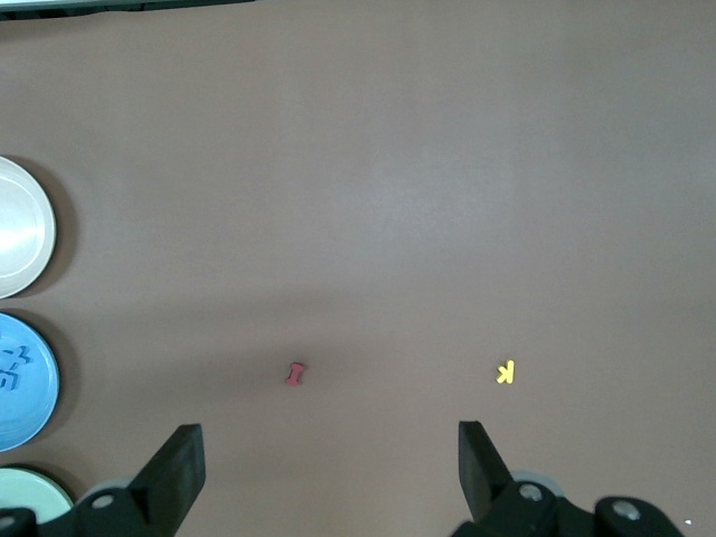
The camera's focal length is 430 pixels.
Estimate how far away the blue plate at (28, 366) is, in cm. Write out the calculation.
Real size ≈ 15.6 cm
Opposite edges: (29, 327), (29, 439)
Size in pixels = 439 − 327 = 112 px
Distance from the camera = focal length × real size / size in pixels = 430 × 15.6 / 112 = 59.9 cm
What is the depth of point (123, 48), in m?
0.586
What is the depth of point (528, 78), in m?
0.596
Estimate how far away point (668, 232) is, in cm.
61.4
